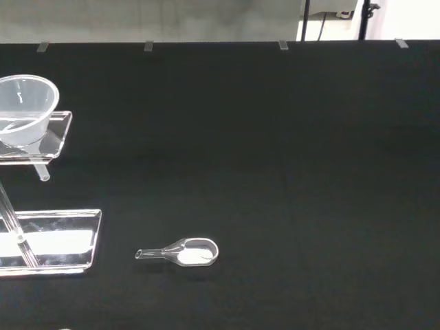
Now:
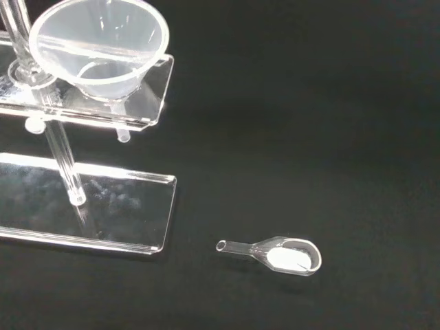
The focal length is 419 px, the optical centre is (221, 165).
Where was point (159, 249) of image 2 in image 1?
[88, 265]
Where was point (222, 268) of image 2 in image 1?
[141, 271]
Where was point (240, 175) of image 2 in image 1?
[154, 200]
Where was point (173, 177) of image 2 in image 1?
[99, 210]
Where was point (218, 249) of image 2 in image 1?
[136, 257]
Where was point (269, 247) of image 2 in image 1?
[175, 248]
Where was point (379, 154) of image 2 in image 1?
[264, 168]
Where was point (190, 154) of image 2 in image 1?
[112, 191]
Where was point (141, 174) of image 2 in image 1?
[72, 212]
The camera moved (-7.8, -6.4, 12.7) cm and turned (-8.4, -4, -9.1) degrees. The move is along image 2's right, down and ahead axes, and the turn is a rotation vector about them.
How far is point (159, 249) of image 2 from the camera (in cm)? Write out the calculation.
Same point in image 1: (88, 265)
Lens distortion: small
Corrected for the turn = (88, 265) rotated by (8.4, 4, 9.1) degrees = (113, 182)
Parallax in y = 182 - 249 = -67 px
Pixels from centre = 182 - 165 = 17 px
Depth = (focal length * move down - pixels from centre * move ahead) / parallax = (419 * (-6.4) - 17 * 12.7) / (-67) = (-2681.6 - 215.9) / (-67) = -2897.5 / (-67) = 43.2 cm
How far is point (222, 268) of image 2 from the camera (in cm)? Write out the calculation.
Same point in image 1: (141, 271)
Lens distortion: small
Corrected for the turn = (141, 271) rotated by (8.4, 4, 9.1) degrees = (162, 196)
Parallax in y = 196 - 268 = -72 px
Pixels from centre = 196 - 165 = 31 px
Depth = (focal length * move down - pixels from centre * move ahead) / parallax = (419 * (-6.4) - 31 * 12.7) / (-72) = (-2681.6 - 393.7) / (-72) = -3075.3 / (-72) = 42.7 cm
